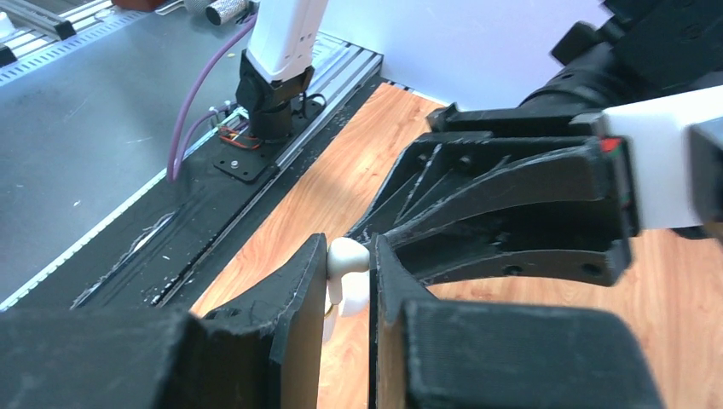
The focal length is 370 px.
### I need the actual distance from the spot at pixel 658,52 to the spot at pixel 123,324, not the on-screen one.
0.218 m

### What is the Euclidean distance between the spot at pixel 678,165 and the spot at pixel 367,83?
0.612 m

### Where along the depth axis is the spot at pixel 408,34, counting from the camera?
0.686 m

